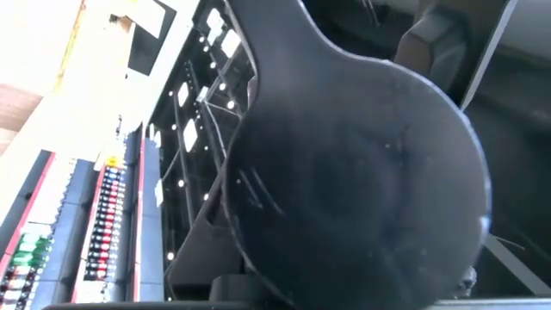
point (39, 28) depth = 737mm
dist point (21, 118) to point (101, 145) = 220mm
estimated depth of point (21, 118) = 810mm
